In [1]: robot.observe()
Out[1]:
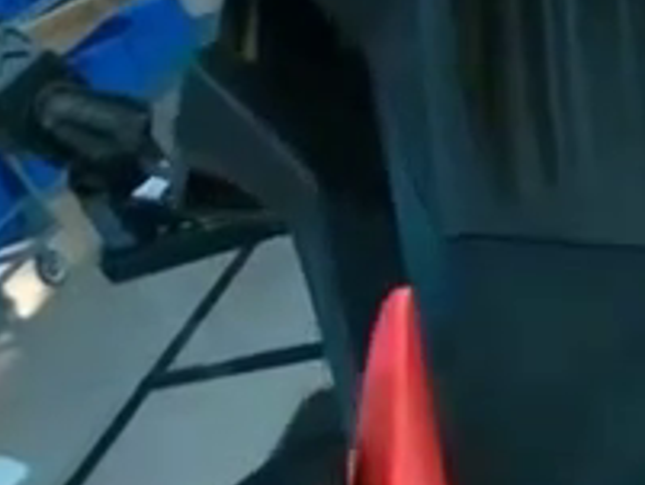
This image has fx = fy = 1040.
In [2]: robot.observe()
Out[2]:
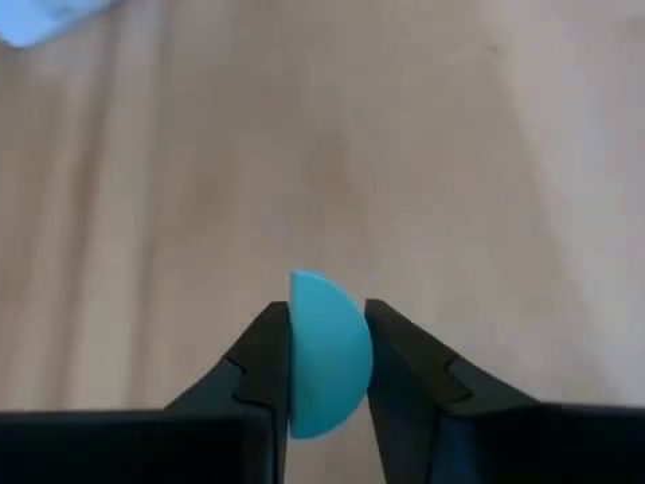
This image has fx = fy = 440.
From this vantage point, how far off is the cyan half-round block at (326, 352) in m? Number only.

0.09

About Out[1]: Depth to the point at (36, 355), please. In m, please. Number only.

3.10

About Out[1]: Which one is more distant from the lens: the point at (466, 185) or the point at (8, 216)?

point at (8, 216)

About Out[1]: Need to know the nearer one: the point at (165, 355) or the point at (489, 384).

point at (489, 384)

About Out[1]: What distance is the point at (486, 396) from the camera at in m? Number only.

0.09

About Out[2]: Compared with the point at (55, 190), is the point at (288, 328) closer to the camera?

Yes.

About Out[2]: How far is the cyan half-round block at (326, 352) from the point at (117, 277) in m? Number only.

0.18

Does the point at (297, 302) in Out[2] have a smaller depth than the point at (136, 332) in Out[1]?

Yes.

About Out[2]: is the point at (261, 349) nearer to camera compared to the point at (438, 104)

Yes.

